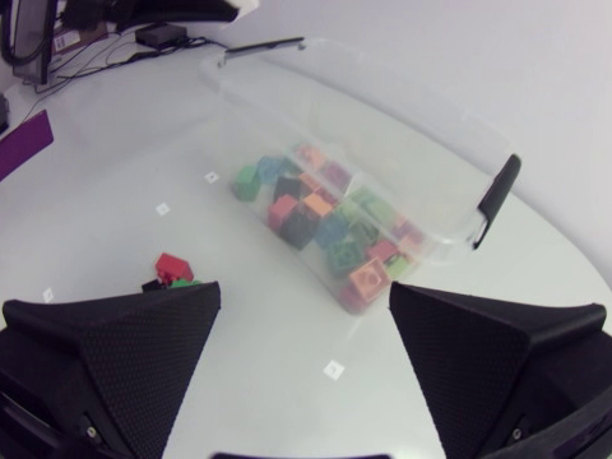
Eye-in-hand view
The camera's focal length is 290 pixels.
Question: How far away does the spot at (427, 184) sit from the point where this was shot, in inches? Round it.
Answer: Approx. 12 in.

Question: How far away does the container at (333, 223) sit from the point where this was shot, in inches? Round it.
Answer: Approx. 9 in.

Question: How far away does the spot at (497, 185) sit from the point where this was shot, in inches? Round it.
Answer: Approx. 6 in.

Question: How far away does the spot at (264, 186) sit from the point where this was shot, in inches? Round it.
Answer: Approx. 11 in.

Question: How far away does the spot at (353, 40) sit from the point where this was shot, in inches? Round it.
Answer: Approx. 20 in.

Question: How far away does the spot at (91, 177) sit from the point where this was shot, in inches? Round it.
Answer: Approx. 14 in.

